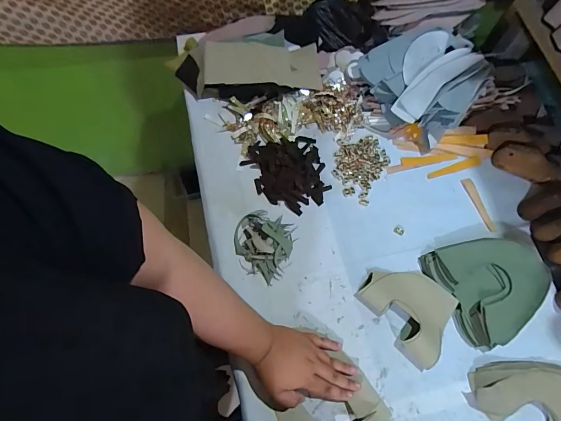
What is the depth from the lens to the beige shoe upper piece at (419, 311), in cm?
56.7
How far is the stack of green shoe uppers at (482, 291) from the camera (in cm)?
58.3
